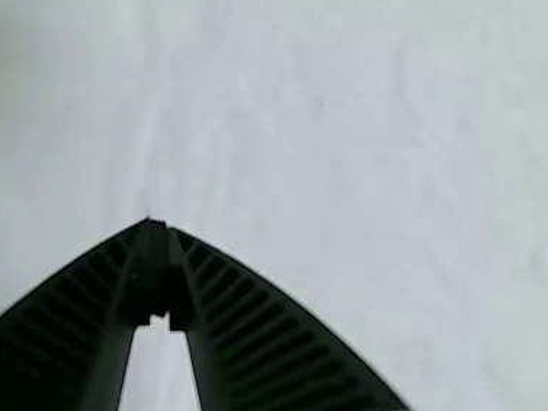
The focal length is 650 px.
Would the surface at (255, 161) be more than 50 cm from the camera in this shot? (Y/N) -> N
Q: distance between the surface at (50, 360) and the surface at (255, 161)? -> 12.7 cm
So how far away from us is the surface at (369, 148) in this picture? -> 21.1 cm
